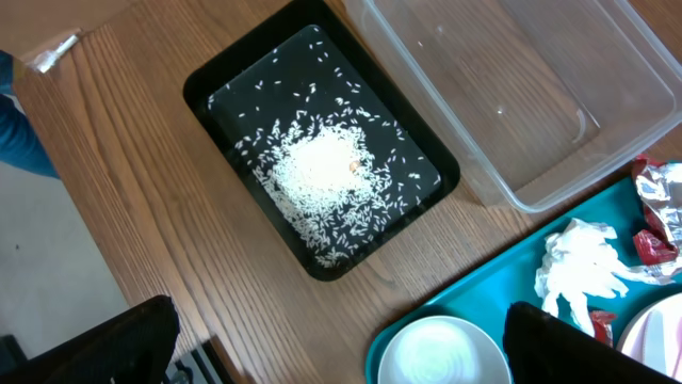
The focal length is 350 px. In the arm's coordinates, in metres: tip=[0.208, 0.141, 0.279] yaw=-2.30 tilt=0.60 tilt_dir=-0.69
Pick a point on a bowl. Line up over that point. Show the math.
Bowl: pixel (441, 351)
Going straight down, the gripper lands at: (347, 260)
Offset right in the image: about 0.098 m
Offset up in the image: about -0.092 m
Image right, in the arm's axes = (cos(yaw), sin(yaw)) = (cos(-2.30), sin(-2.30)) = (-0.666, -0.746)
Image up, in the arm's axes = (-sin(yaw), cos(yaw)) = (0.746, -0.666)
Move = offset right * image right + offset up * image up = 0.098 * (-0.666, -0.746) + (-0.092) * (0.746, -0.666) = (-0.134, -0.012) m
Target = tip + move = (0.208, 0.141) + (-0.134, -0.012) = (0.074, 0.129) m
Distance to move = sqrt((-0.134)^2 + (-0.012)^2) = 0.135 m
Lined up already (within 0.02 m)? 0.135 >= 0.02, so no
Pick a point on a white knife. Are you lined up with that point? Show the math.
White knife: pixel (654, 337)
Going straight down, the gripper lands at: (347, 260)
Offset right in the image: about 0.305 m
Offset up in the image: about -0.072 m
Image right, in the arm's axes = (cos(yaw), sin(yaw)) = (cos(-2.30), sin(-2.30)) = (-0.666, -0.746)
Image up, in the arm's axes = (-sin(yaw), cos(yaw)) = (0.746, -0.666)
Move = offset right * image right + offset up * image up = 0.305 * (-0.666, -0.746) + (-0.072) * (0.746, -0.666) = (-0.257, -0.180) m
Target = tip + move = (0.208, 0.141) + (-0.257, -0.180) = (-0.049, -0.039) m
Distance to move = sqrt((-0.257)^2 + (-0.180)^2) = 0.314 m
Lined up (within 0.02 m)? 0.314 >= 0.02, so no
